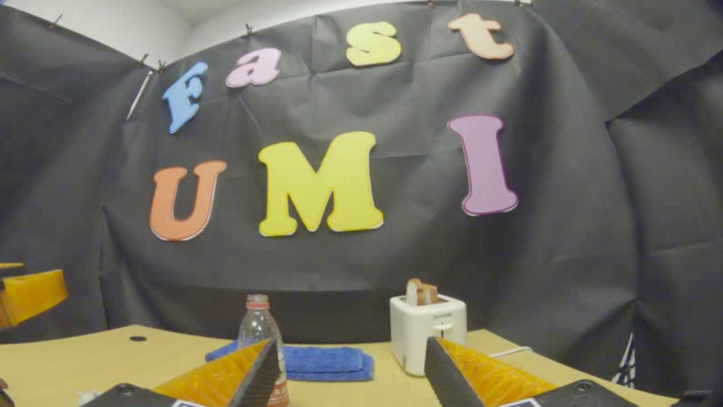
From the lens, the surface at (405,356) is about forty-nine centimetres away.
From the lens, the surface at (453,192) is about seventy-seven centimetres away.
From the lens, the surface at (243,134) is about ninety-two centimetres away.
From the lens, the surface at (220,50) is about one hundred ten centimetres away.
